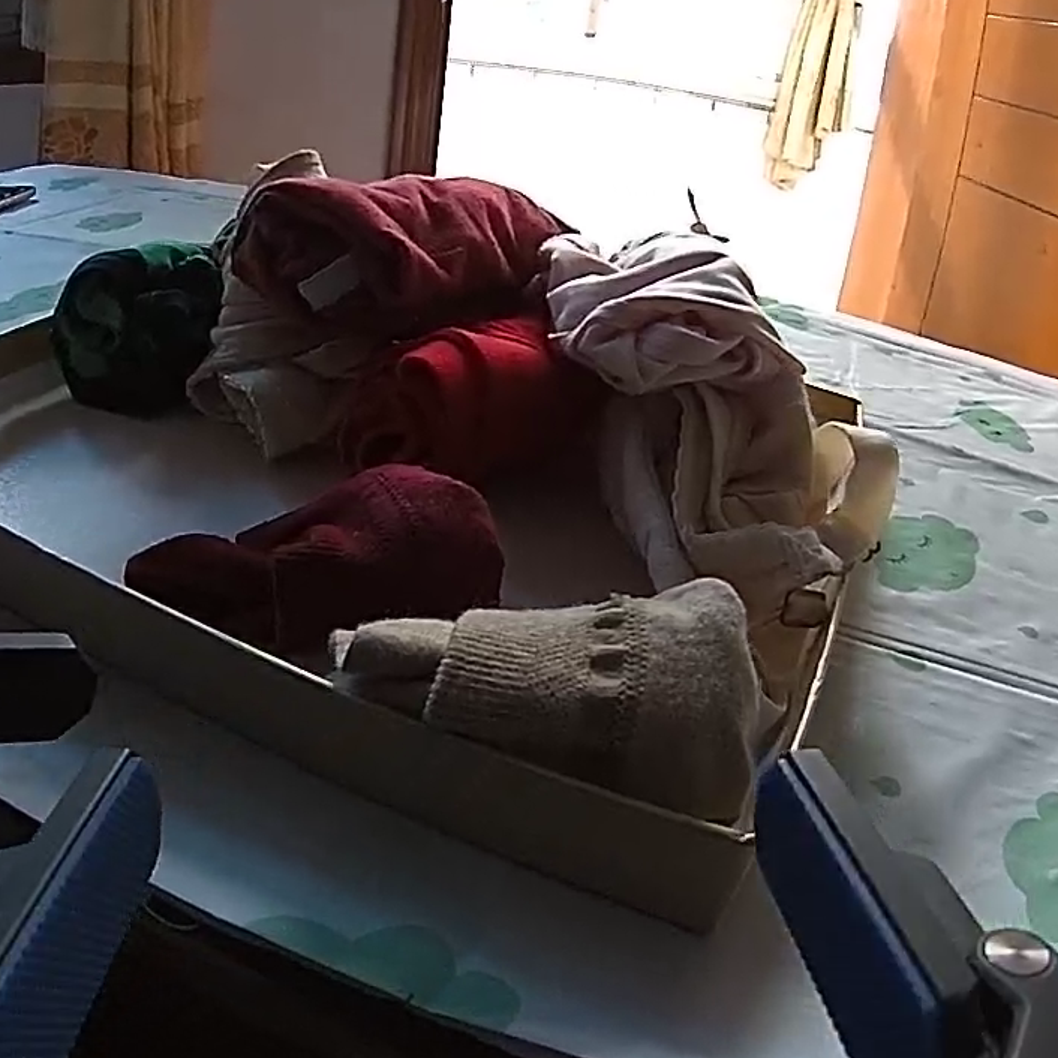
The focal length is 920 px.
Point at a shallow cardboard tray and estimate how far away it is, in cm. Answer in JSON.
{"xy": [54, 490], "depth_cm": 29.1}
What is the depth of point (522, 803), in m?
0.172
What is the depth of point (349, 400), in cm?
31.6
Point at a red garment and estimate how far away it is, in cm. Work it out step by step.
Position in the image: (471, 403)
Edges: (445, 331), (488, 474)
Size in the image = sqrt((488 - 445)^2 + (474 - 331)^2) = 149 px
Actual size ≈ 4.6 cm
Distance = focal length * actual size / size in the image = 920 * 4.6 / 149 = 28.4 cm
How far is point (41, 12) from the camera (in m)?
1.031
